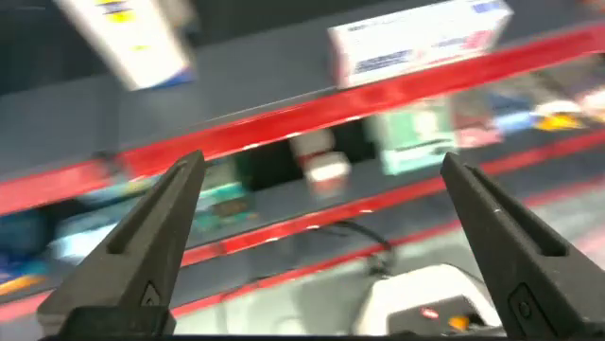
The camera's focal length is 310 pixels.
Between the point at (438,312) and the point at (365,75), the one that comes first in depth is the point at (365,75).
Seen from the camera, the point at (398,31) lies at a depth of 13 in.
The point at (22,150) sits 14 in from the camera.
Between the point at (521,194) and the point at (467,215), the one that comes first in depth is the point at (467,215).
The depth of the point at (283,115) is 14 in.
